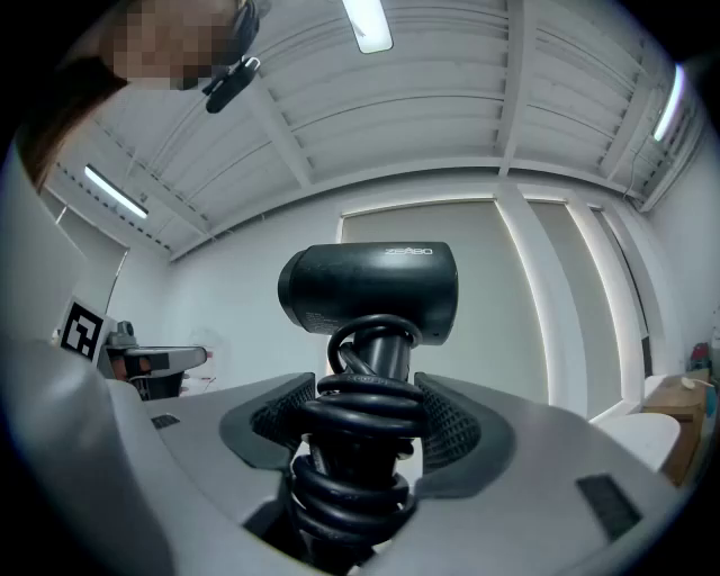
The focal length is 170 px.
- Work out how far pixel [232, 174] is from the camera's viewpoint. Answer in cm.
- 145 centimetres
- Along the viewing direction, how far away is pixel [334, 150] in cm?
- 138 centimetres
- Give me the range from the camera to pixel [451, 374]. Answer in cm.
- 98 centimetres
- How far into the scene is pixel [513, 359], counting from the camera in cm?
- 89 centimetres
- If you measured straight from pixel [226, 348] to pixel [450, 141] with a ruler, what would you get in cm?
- 297 centimetres
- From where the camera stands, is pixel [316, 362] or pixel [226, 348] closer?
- Pixel [316, 362]
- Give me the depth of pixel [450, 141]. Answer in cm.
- 123 centimetres
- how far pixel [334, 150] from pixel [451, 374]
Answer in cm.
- 214 centimetres
